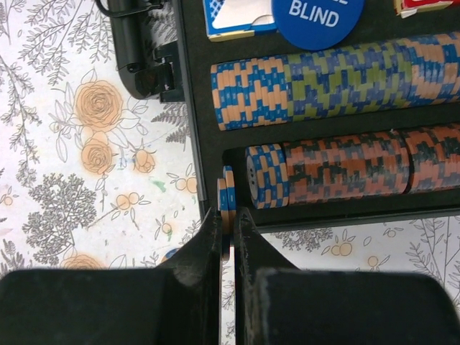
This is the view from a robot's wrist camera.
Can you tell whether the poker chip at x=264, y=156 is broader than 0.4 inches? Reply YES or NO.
YES

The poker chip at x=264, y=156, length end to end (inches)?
1.4 inches

